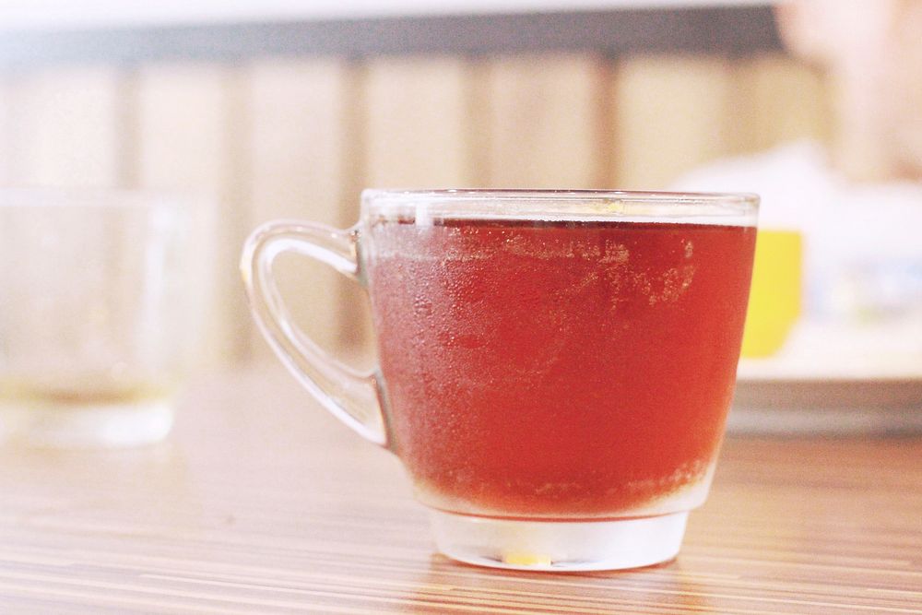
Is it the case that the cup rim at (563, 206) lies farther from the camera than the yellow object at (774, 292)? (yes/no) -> no
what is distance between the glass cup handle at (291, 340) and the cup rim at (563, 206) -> I'd say 8.3 cm.
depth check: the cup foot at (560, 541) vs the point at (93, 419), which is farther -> It would be the point at (93, 419).
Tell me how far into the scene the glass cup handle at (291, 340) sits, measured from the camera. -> Roughly 40.8 cm from the viewpoint.
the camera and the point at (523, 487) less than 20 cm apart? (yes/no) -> no
